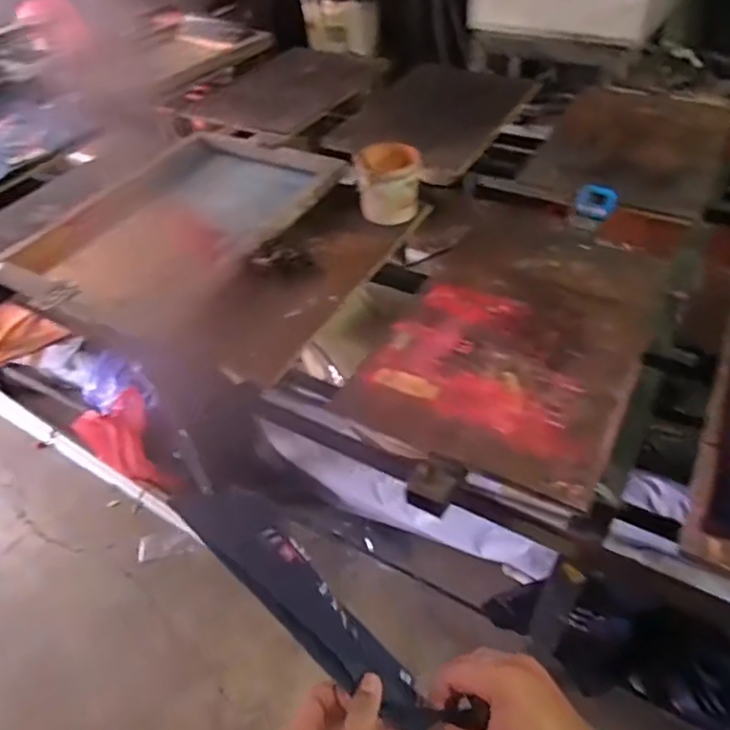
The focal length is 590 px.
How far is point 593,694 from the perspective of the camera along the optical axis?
129.6 cm

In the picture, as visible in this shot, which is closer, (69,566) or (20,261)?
(20,261)

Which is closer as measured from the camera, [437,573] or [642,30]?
[437,573]

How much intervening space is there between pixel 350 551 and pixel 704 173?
134.8 cm

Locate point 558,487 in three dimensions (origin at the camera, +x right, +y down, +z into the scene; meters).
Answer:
(0.259, 0.163, 0.788)

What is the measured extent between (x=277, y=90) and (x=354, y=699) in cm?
246.8

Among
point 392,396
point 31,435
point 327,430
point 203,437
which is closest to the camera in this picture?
point 392,396

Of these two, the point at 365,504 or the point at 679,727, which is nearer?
the point at 679,727

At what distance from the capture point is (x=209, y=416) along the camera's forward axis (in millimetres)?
1725

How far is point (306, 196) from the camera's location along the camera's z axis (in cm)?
133.0

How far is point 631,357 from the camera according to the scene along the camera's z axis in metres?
0.962

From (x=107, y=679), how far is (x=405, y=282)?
1.143m

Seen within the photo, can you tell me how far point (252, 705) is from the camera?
150.1 centimetres

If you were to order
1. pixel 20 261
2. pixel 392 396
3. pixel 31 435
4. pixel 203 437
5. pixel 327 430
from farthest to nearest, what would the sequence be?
pixel 31 435
pixel 203 437
pixel 20 261
pixel 327 430
pixel 392 396

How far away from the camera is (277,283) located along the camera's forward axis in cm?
111.2

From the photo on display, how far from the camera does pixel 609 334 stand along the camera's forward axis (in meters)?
0.971

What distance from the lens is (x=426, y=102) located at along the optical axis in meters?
2.099

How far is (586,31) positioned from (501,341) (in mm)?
2084

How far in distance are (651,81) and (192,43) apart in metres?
1.863

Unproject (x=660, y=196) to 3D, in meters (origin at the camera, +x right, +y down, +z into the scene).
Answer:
(0.791, -0.450, 1.579)

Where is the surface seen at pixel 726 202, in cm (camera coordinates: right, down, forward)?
(89.8, -40.3, 146.6)

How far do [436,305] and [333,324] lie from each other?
0.705 meters

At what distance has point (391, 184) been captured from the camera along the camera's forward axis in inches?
47.95
